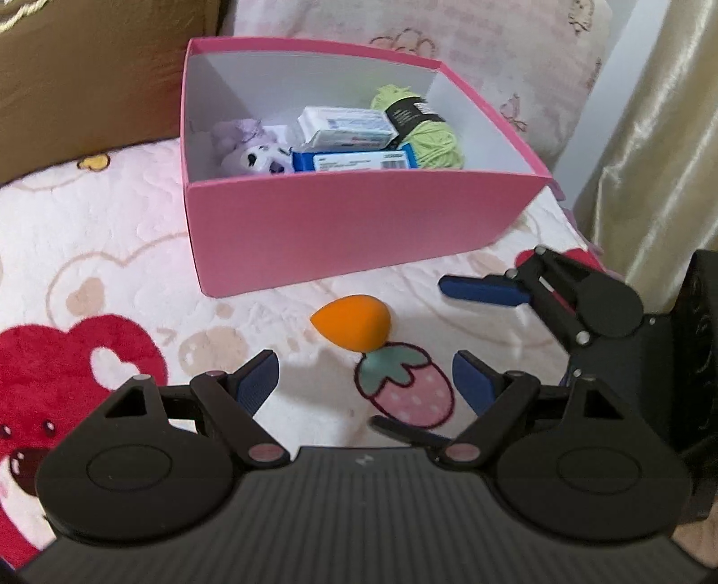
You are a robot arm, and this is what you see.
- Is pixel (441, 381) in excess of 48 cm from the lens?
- Nope
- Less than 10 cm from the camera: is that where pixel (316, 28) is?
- Nope
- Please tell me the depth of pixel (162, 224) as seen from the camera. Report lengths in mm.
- About 233 mm from the camera.
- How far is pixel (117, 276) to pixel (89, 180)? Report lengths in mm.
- It comes to 116 mm.
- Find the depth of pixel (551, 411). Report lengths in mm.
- 84 mm, roughly.
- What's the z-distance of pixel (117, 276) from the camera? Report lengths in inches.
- Depth: 7.8 in.
